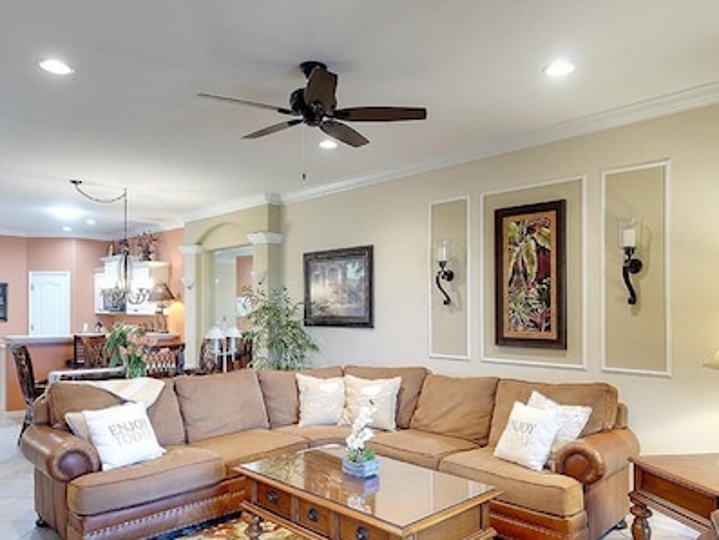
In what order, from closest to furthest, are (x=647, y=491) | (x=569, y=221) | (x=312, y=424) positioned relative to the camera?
(x=647, y=491) → (x=569, y=221) → (x=312, y=424)

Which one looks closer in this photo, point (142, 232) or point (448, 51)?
point (448, 51)

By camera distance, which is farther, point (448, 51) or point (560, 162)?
point (560, 162)

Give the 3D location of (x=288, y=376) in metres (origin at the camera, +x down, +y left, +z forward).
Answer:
(0.95, 0.60, 4.94)

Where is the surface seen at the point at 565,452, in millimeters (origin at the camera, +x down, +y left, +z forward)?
(1056, -1197, 2939)

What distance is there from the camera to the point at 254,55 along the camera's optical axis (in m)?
3.02

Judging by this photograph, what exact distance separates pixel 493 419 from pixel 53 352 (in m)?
6.07

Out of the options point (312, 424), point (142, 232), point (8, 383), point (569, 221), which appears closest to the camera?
point (569, 221)

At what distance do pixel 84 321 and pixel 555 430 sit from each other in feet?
31.7

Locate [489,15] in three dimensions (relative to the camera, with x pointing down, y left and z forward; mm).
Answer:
(-1158, -606, 2475)

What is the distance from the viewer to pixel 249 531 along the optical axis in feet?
10.6

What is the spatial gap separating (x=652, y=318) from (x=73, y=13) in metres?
3.55

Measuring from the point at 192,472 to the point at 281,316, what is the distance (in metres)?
2.84

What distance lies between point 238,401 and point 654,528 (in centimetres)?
324

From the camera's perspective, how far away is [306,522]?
9.16 ft

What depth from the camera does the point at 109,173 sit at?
584 centimetres

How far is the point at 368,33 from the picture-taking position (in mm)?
2724

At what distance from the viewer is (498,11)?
2.44 metres

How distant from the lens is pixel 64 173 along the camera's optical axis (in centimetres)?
591

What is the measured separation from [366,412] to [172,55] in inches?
85.1

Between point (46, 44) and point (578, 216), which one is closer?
point (46, 44)

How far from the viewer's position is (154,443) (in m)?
3.69

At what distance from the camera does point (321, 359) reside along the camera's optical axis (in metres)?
6.12
